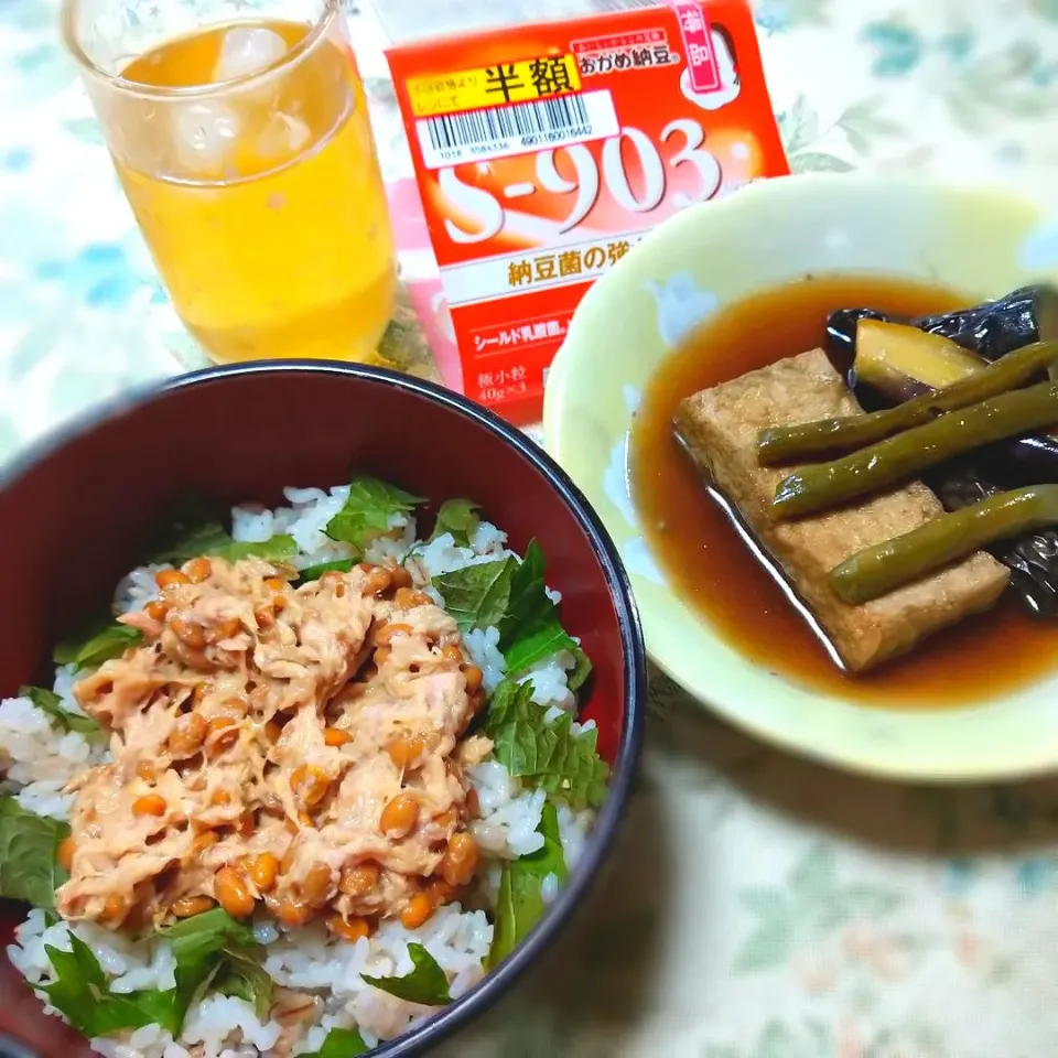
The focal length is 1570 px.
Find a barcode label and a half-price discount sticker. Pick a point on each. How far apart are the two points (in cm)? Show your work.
Barcode label: at (517, 129), depth ≈ 42.5 cm
Half-price discount sticker: at (493, 86), depth ≈ 42.4 cm
Offset in the image plane ≈ 1.3 cm
Depth offset = 42.5 − 42.4 = 0.1 cm
Distance = √(offset in the image plane² + depth offset²) = √(1.3² + 0.1²) = 1.3 cm
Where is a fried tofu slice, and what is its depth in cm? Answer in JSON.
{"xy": [832, 531], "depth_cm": 39.7}
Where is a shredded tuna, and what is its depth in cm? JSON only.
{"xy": [276, 754], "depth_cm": 33.1}
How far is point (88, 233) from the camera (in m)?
0.476
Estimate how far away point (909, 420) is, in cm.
40.7
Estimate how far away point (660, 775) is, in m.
0.372
